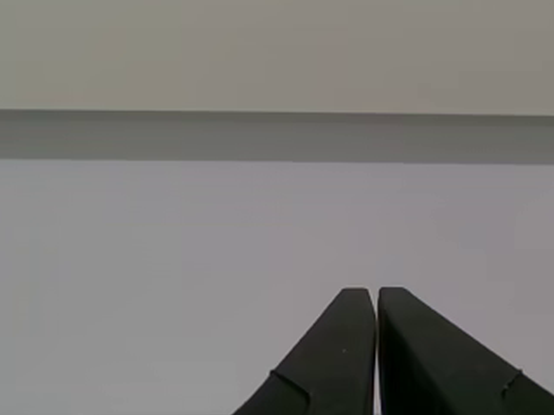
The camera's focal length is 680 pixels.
> I'd like the distance from the camera to point [440, 374]. Give it in centimeters. Round it.
Point [440, 374] sits about 7 cm away.
> I'd like the distance from the camera to point [59, 76]. Give it in centimeters. Round it.
Point [59, 76] sits about 47 cm away.
> I'd like the distance from the camera to point [156, 120]. Give it in centimeters. Round it.
Point [156, 120] sits about 52 cm away.
> I'd like the distance from the camera to point [154, 225]. Give it in centimeters. Round it.
Point [154, 225] sits about 55 cm away.
> I'd like the distance from the camera to point [21, 33]. Give it in centimeters. Round it.
Point [21, 33] sits about 46 cm away.
> I'd like the distance from the camera to point [182, 329]. Give it in centimeters. Round it.
Point [182, 329] sits about 58 cm away.
> How much is the distance from point [182, 329] to point [21, 33]? Give it in centimeters. Round it.
About 27 cm, straight-line.
